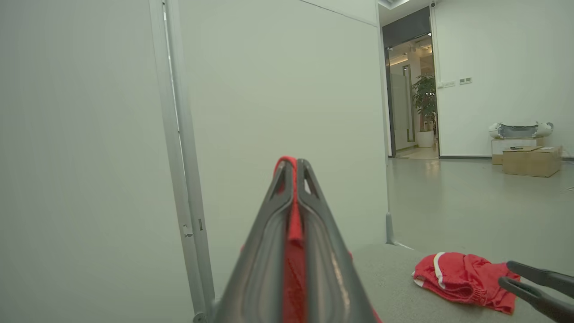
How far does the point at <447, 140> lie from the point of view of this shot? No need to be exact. 389 centimeters
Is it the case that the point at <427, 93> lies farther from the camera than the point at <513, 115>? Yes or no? yes
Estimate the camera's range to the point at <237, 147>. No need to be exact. 71 centimeters
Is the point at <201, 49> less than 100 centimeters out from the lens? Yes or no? yes
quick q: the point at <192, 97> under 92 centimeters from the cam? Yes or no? yes
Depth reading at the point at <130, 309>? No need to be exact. 53 centimeters
